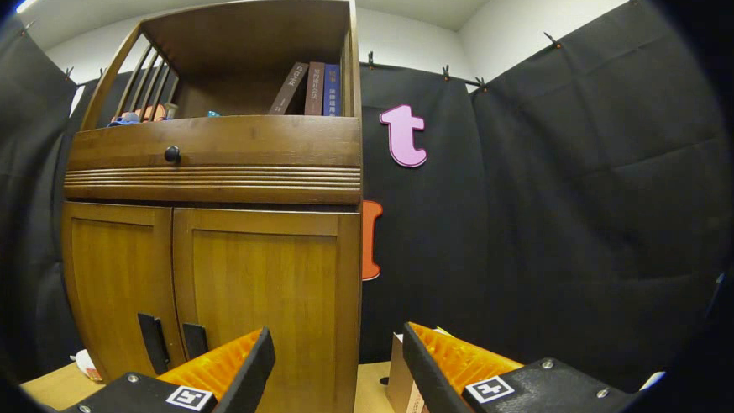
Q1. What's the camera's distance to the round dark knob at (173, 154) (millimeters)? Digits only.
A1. 327

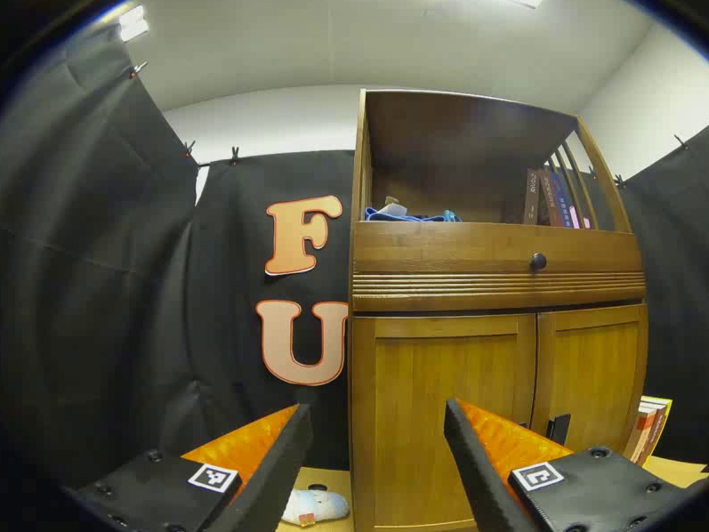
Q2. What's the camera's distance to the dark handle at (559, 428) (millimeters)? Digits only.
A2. 239

